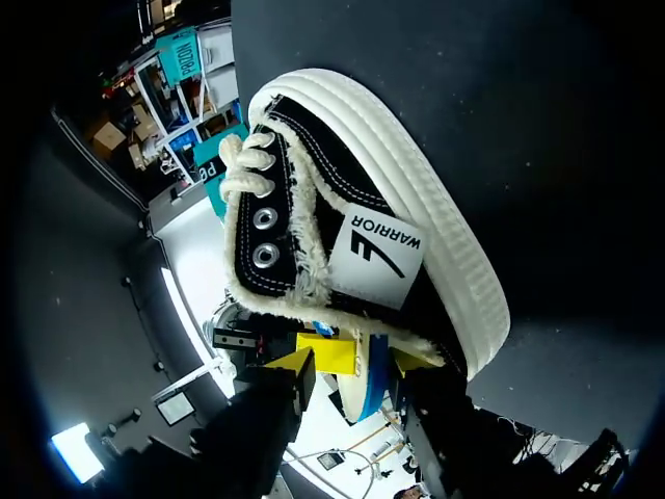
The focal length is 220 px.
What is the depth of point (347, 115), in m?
0.09
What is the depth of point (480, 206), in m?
0.08
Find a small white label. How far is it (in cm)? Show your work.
Position in the image: (377, 252)
Edges: (334, 243), (417, 271)
Apparent size = √((417 - 334)² + (271 - 243)²) = 88 px
Real size ≈ 3.4 cm
Distance = focal length × real size / apparent size = 220 × 3.4 / 88 = 8.5 cm
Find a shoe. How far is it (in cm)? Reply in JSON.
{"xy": [328, 189], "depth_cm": 9.4}
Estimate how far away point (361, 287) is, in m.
0.08
